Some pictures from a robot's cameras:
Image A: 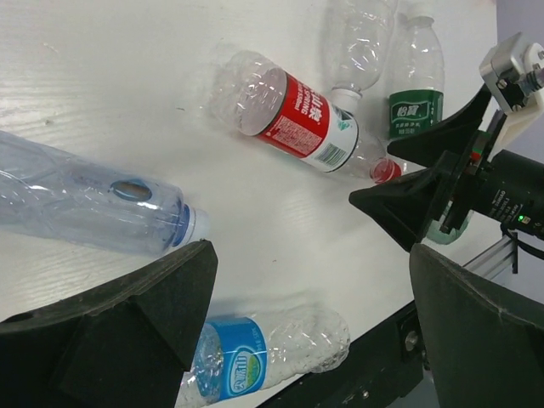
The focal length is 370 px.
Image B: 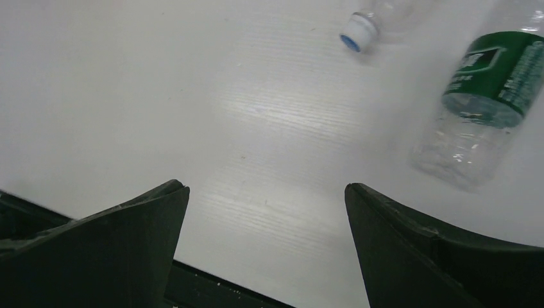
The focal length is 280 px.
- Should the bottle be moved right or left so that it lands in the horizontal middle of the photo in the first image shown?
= right
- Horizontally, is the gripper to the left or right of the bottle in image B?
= left
